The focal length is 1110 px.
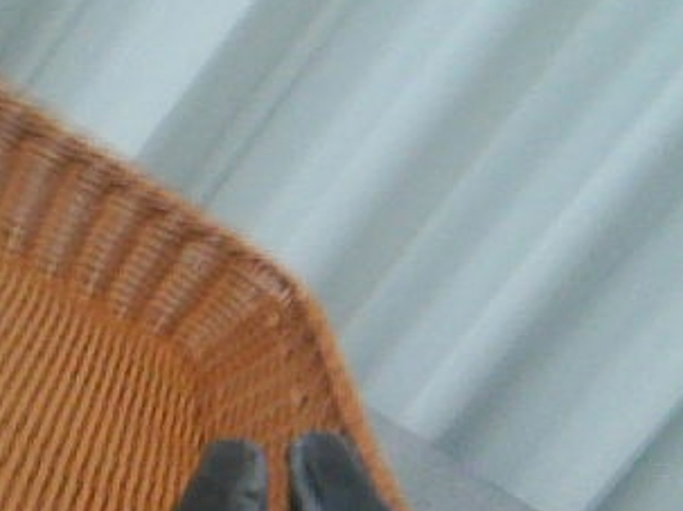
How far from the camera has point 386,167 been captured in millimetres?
702

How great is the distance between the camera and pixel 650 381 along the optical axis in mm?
799

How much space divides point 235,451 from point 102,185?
1.368 feet

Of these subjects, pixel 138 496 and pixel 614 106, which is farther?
pixel 614 106

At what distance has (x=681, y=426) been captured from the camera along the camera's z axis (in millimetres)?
822

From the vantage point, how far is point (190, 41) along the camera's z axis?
0.652m

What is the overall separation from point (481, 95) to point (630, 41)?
0.330 ft

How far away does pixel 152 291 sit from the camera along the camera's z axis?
521mm

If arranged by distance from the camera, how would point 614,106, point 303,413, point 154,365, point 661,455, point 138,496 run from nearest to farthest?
point 138,496 → point 303,413 → point 154,365 → point 614,106 → point 661,455

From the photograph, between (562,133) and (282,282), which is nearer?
(282,282)

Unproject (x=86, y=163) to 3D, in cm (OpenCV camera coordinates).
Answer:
(-11.7, -4.3, 50.6)

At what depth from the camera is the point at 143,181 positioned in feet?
1.690

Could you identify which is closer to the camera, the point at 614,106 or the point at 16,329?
the point at 16,329

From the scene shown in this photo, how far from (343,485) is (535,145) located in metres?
0.648

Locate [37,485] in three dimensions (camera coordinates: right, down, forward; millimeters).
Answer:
(-98, 74, 353)

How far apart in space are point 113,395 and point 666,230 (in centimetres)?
45.0

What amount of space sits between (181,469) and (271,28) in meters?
0.318

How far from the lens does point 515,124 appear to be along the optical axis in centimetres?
71.9

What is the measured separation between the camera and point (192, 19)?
2.134ft

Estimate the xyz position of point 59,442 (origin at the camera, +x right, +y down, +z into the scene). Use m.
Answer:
(-0.100, 0.066, 0.390)

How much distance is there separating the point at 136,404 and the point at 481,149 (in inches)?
13.44

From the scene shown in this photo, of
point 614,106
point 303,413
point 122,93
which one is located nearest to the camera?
point 303,413

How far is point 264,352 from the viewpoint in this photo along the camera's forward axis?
0.494 metres
